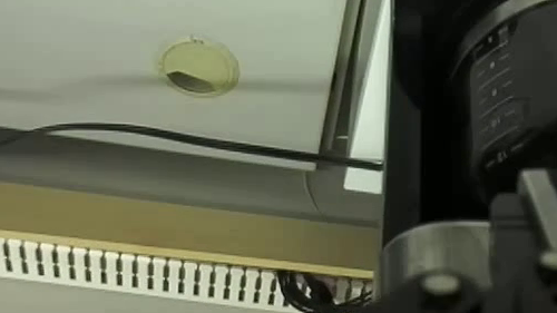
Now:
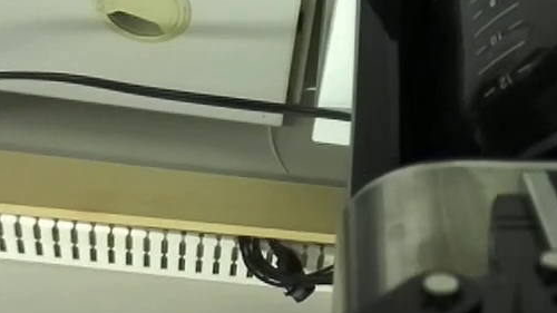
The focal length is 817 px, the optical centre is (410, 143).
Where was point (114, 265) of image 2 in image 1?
[164, 293]
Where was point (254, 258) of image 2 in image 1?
[290, 289]
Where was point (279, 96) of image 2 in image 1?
[313, 143]
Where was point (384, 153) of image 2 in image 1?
[408, 210]
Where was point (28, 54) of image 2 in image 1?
[96, 105]
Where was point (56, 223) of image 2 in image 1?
[119, 255]
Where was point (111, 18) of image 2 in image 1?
[170, 76]
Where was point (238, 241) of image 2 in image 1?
[277, 274]
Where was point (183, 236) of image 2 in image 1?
[228, 269]
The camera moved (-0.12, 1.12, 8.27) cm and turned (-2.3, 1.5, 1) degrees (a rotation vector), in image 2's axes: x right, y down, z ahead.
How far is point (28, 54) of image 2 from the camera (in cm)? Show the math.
Same point in image 1: (96, 105)
Lens distortion: small
Corrected for the turn = (96, 105) rotated by (2.3, -1.5, -1) degrees = (69, 77)
Shift in x = 69 - 28 = 41 px
Pixels from centre = 69 - 410 = -341 px
Depth = (focal length * move right - pixels from centre * move ahead) / shift = (817 * (-0.12) - (-341) * 8.27) / 41 = (-98.04 - (-2820.07)) / 41 = 2722.03 / 41 = 66.4 cm
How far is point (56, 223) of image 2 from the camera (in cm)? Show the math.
Same point in image 1: (119, 255)
Lens distortion: small
Corrected for the turn = (119, 255) rotated by (2.3, -1.5, -1) degrees = (98, 228)
Shift in x = 98 - 56 = 42 px
Pixels from centre = 98 - 410 = -312 px
Depth = (focal length * move right - pixels from centre * move ahead) / shift = (817 * (-0.12) - (-312) * 8.27) / 42 = (-98.04 - (-2580.24)) / 42 = 2482.2 / 42 = 59.1 cm
